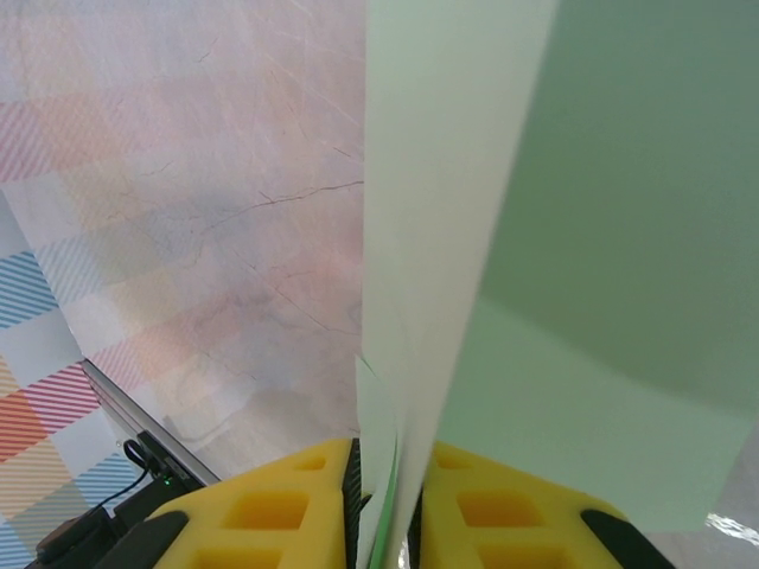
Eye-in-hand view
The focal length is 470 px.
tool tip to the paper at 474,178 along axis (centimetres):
3.8
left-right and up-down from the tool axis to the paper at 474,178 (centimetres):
right: 2.1, up: 4.8
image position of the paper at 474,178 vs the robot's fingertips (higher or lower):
higher
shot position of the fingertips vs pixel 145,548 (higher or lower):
higher
